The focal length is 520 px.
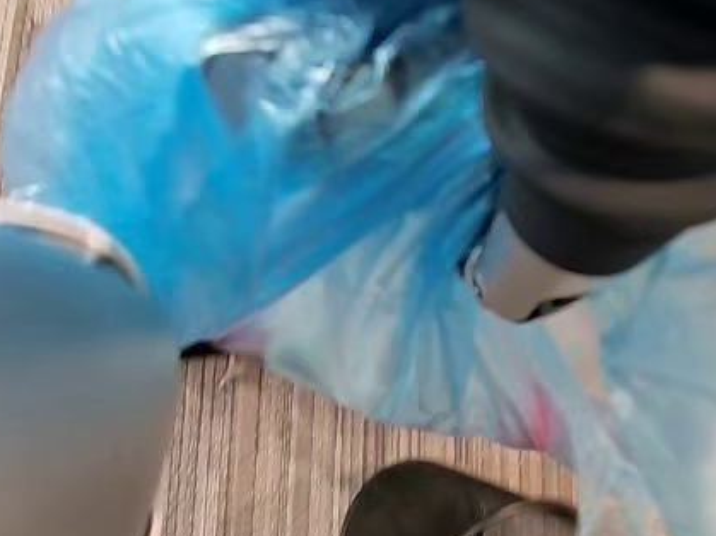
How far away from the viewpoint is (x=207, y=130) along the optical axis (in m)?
0.077

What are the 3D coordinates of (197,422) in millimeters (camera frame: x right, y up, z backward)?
(-167, -164, -585)

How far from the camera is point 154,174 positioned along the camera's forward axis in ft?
0.272

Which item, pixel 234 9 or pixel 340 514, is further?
pixel 340 514

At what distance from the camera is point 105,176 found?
0.277 feet

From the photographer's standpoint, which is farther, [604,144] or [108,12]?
[108,12]

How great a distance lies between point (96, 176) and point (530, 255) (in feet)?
0.218

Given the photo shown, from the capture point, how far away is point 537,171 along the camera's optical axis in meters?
0.058

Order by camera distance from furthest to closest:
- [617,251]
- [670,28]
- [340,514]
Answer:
[340,514]
[617,251]
[670,28]

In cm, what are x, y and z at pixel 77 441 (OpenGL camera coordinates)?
(-3.4, -2.2, -7.1)

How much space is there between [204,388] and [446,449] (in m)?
0.306

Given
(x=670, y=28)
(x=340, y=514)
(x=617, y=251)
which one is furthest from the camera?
(x=340, y=514)

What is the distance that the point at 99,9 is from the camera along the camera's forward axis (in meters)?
0.076

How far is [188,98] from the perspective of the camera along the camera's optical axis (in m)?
0.074

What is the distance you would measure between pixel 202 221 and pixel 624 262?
0.066m

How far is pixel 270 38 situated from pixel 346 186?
2.5cm

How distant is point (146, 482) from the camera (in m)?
0.089

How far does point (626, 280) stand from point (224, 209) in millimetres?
103

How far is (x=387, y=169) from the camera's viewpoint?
8.4 cm

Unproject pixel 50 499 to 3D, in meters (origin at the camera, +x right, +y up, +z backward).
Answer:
(-0.036, -0.027, -0.068)

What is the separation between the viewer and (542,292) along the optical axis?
85mm

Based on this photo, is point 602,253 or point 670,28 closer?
point 670,28

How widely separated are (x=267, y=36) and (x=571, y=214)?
0.045 metres
